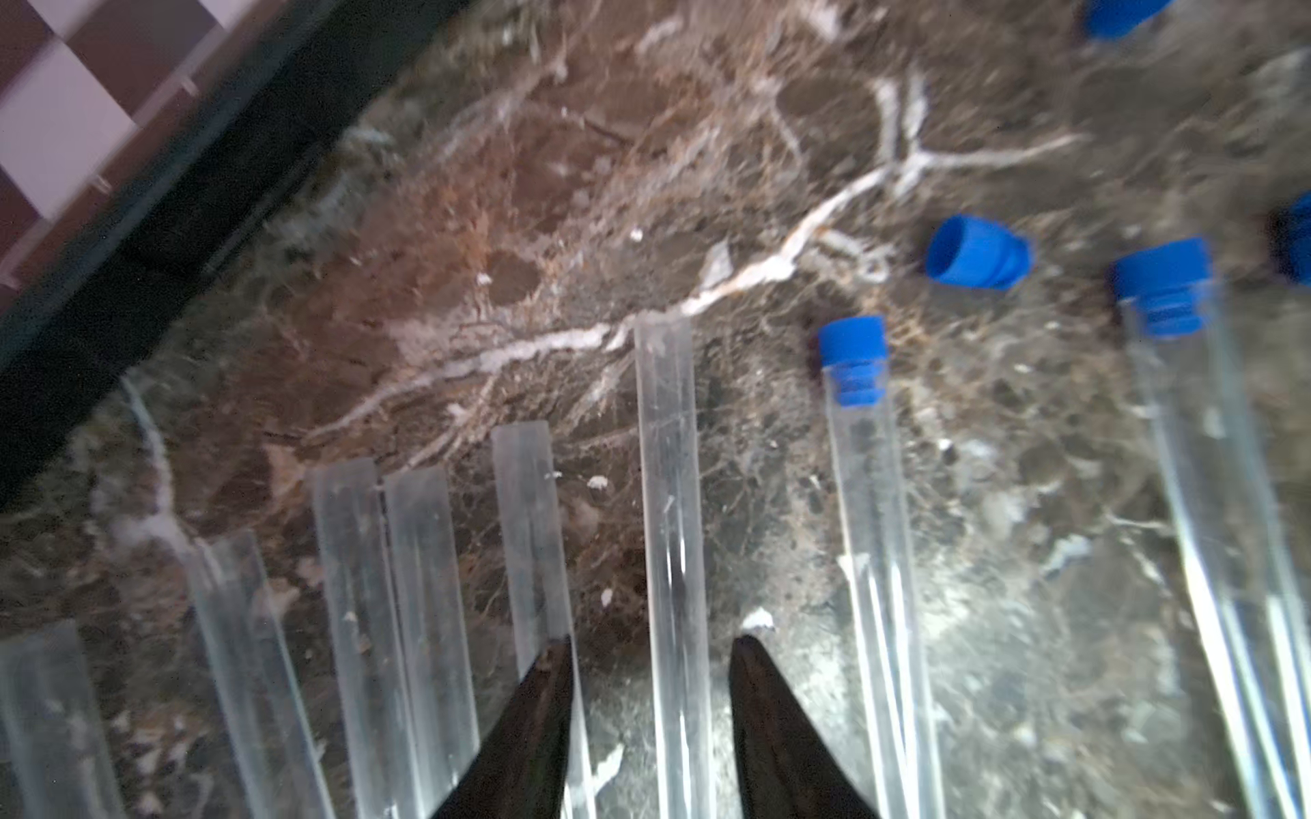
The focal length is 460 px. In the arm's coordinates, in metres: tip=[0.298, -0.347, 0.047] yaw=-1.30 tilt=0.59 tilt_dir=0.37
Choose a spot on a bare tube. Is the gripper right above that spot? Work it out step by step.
Bare tube: at (670, 461)
Going straight down, the gripper lands at: (651, 609)
Offset right in the image ≈ 0.005 m
Offset up in the image ≈ 0.038 m
Image right, in the arm's axes = (cos(yaw), sin(yaw)) = (cos(-1.30), sin(-1.30)) = (0.267, -0.964)
Image up, in the arm's axes = (-sin(yaw), cos(yaw)) = (0.964, 0.267)
Move = offset right × image right + offset up × image up = 0.005 × (0.267, -0.964) + 0.038 × (0.964, 0.267) = (0.038, 0.005) m
Goal = tip + move = (0.298, -0.347) + (0.038, 0.005) = (0.336, -0.342) m
Distance to move = √(0.038² + 0.005²) = 0.038 m
Lined up (within 0.02 m)? 0.038 ≥ 0.02, so no
